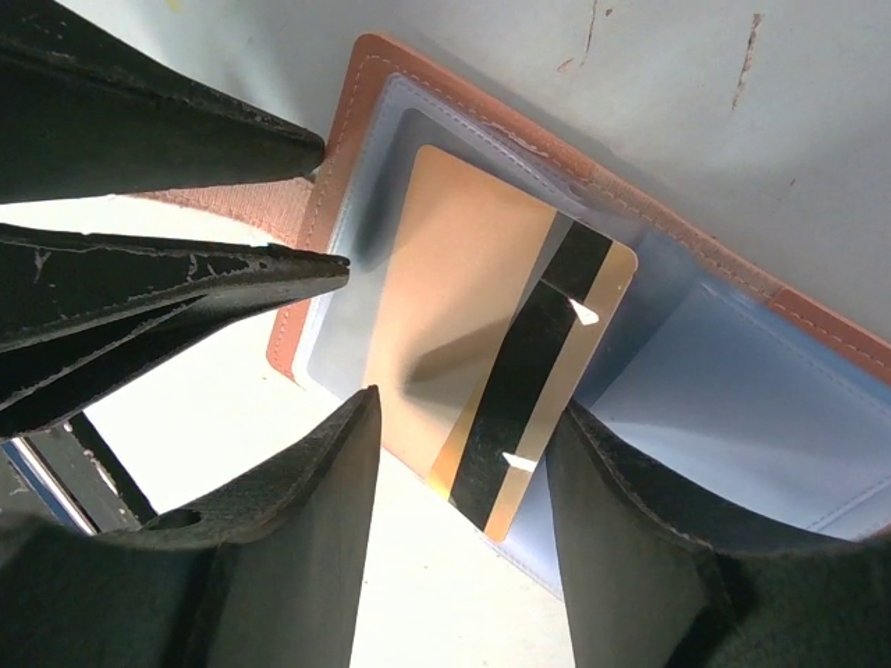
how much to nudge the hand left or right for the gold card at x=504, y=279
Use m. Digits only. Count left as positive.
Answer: -0.010
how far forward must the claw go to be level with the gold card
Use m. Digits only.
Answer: 0.011
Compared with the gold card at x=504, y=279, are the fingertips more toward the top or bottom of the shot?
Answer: bottom
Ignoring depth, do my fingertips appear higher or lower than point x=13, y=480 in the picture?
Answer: higher
